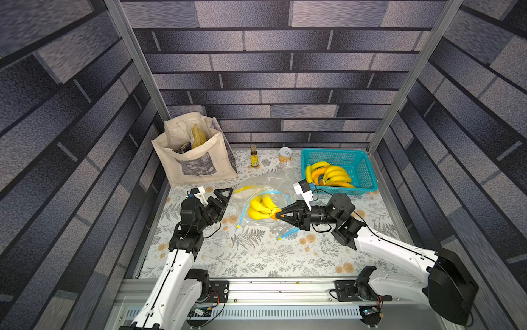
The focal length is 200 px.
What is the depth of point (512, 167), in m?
0.540
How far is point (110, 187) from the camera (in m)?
0.703
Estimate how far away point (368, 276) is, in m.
0.649
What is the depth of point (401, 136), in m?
0.996
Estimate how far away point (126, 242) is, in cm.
79.2
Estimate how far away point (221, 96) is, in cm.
100.5
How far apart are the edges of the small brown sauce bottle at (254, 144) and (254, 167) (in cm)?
15.2
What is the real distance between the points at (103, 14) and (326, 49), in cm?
83.1
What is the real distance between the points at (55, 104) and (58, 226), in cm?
31.7
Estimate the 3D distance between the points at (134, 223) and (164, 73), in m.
0.675
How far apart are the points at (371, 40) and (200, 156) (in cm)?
86.5
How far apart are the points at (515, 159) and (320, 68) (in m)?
0.706
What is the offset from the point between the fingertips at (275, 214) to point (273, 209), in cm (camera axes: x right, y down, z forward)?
-0.9, -1.5, -0.4
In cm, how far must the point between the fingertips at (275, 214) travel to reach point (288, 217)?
4.4
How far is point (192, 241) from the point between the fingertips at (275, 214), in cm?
26.1
